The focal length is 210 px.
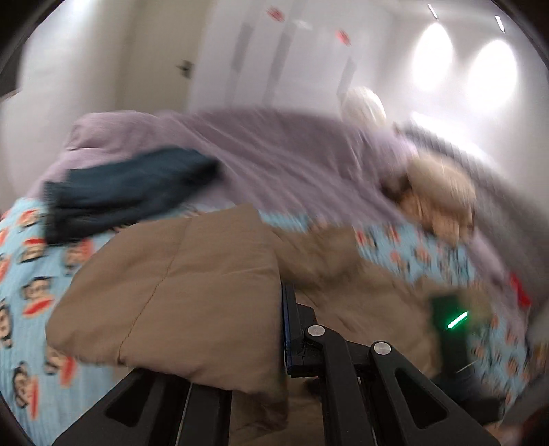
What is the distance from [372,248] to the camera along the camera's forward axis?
51.2 centimetres

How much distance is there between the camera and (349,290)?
35.1cm

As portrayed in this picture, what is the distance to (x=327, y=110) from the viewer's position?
1.910 meters

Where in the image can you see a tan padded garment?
[178, 285]

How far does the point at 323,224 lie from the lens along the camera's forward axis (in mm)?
521

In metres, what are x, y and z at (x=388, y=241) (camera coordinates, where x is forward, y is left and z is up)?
(0.561, -0.330, -0.020)

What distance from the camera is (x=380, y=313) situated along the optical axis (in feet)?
1.071

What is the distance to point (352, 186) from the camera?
77.0cm

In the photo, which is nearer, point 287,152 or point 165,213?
point 165,213

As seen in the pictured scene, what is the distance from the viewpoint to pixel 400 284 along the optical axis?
0.396 metres

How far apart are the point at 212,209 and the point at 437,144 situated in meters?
1.548

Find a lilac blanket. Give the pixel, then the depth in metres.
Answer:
[275,154], 0.750 metres

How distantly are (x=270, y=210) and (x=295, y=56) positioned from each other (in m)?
1.909

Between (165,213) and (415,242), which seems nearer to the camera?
(165,213)

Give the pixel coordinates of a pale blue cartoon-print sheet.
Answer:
(31, 274)

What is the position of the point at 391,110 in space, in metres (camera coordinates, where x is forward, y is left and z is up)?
(1.694, -1.199, 1.287)

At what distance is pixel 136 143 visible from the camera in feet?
1.788

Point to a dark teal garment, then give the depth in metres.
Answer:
(130, 192), 0.364 metres

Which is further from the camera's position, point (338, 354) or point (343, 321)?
point (343, 321)

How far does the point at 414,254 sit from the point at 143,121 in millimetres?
1020

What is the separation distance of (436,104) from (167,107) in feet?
8.984
